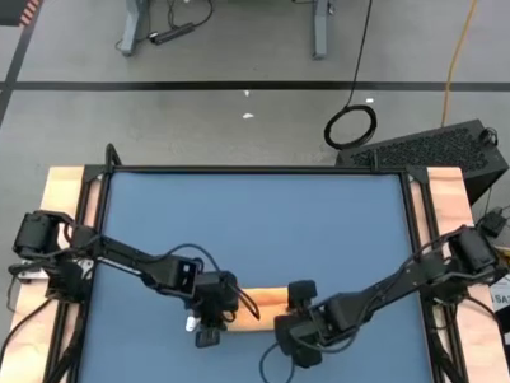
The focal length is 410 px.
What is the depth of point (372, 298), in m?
0.715
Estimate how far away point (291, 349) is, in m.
0.765
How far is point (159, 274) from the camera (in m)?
0.778
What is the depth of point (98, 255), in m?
0.698
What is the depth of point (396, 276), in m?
0.691
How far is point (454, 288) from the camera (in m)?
0.868
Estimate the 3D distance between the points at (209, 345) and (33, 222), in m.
0.427
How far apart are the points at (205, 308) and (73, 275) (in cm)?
30.6
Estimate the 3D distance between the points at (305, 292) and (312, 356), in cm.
14.2
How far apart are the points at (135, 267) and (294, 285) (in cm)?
35.4
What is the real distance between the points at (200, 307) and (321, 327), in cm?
26.9
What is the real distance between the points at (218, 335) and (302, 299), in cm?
20.3
